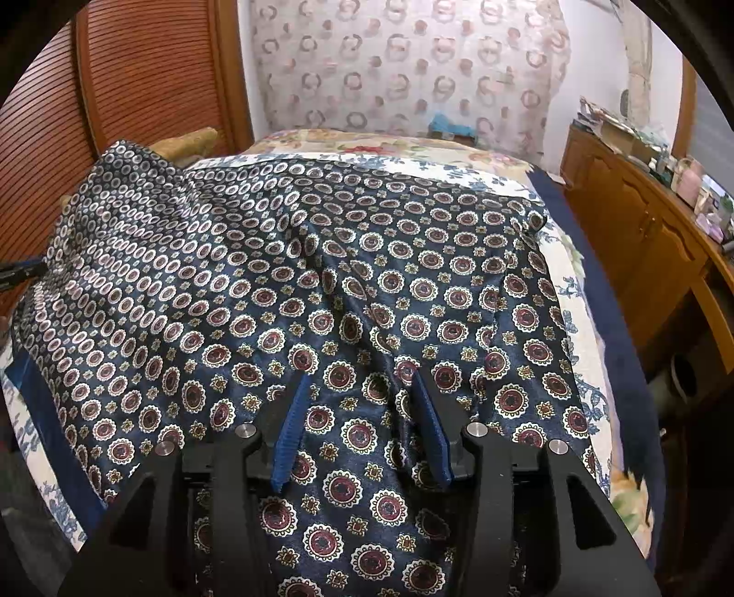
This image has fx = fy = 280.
Please report the distance between the lens and the spot at pixel (332, 102). Answer in centimetres. Answer: 169.8
Estimate depth: the spot at pixel (391, 102). Answer in centimetres. Answer: 162.1
depth of the spot at pixel (530, 129)
Answer in centimetres. Answer: 142.3
Give the depth of the spot at pixel (258, 475) relative to the camera. Answer in centimetres. Answer: 6.0
